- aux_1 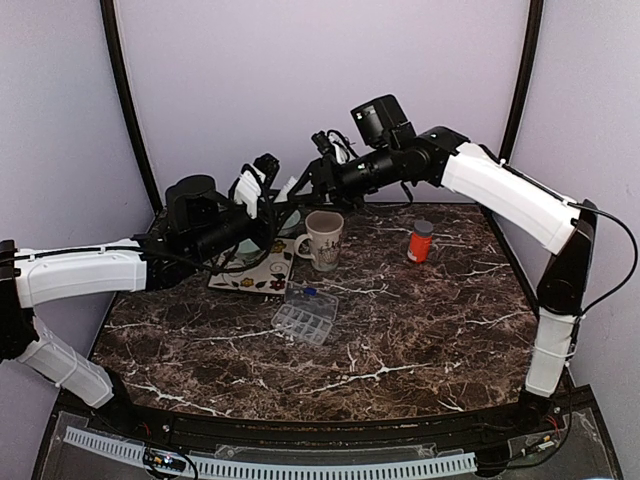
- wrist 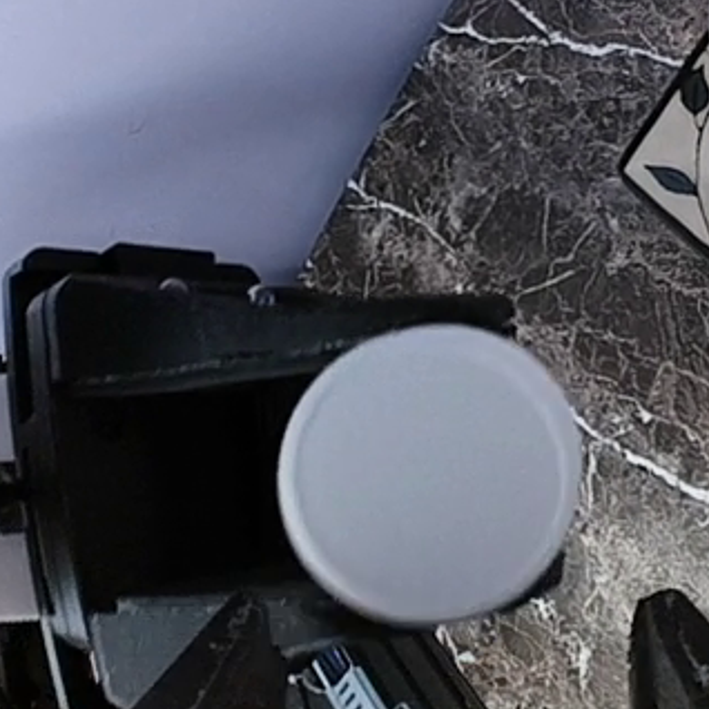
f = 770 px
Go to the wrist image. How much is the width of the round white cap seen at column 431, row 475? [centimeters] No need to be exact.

Around 3cm

